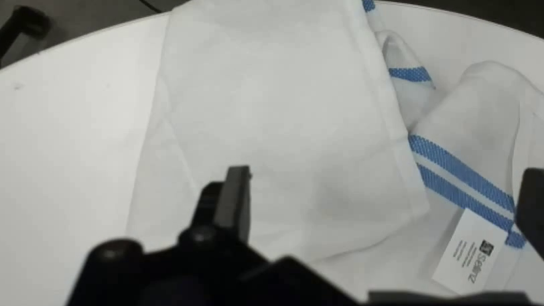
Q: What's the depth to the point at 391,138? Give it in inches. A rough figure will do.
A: 12 inches.
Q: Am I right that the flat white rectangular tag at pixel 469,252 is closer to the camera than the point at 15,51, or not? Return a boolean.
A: True
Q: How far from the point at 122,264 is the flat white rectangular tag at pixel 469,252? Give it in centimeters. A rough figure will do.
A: 27 centimeters.
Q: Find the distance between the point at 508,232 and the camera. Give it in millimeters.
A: 316 millimeters.
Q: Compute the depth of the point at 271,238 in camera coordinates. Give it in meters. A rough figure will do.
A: 0.31 meters.
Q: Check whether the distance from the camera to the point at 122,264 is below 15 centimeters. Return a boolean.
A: True
